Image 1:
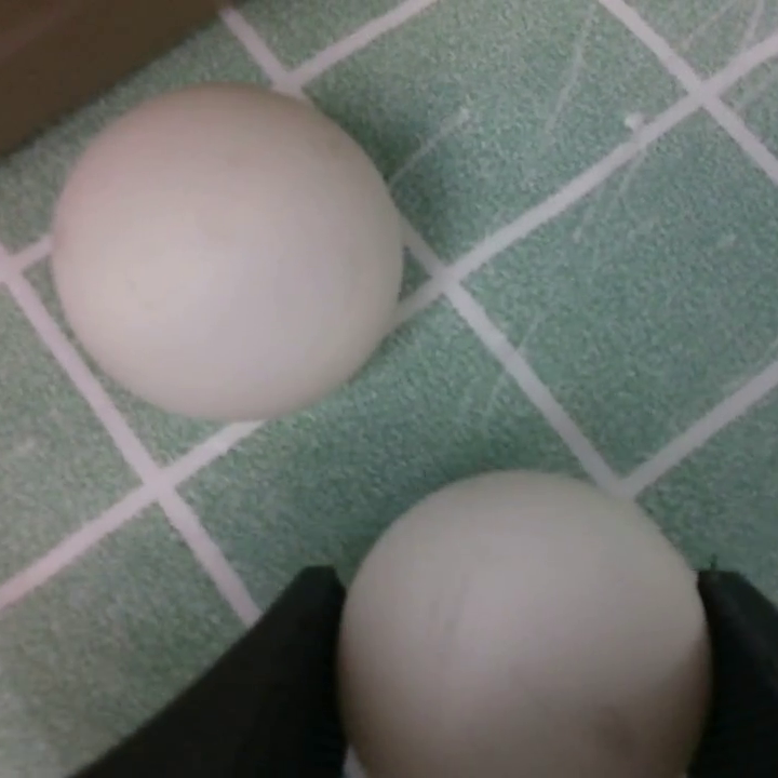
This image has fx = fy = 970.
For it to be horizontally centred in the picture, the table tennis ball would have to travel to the right.
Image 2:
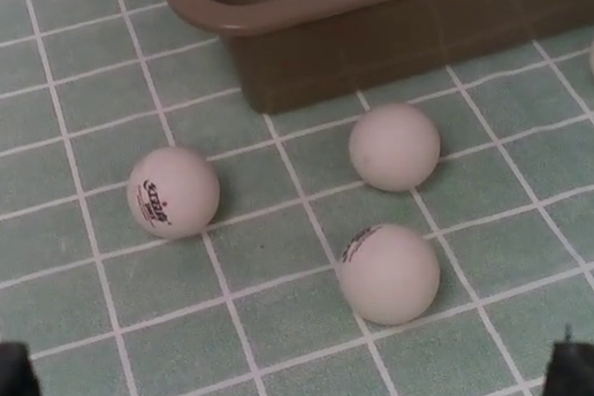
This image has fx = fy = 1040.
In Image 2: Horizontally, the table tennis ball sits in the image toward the right.
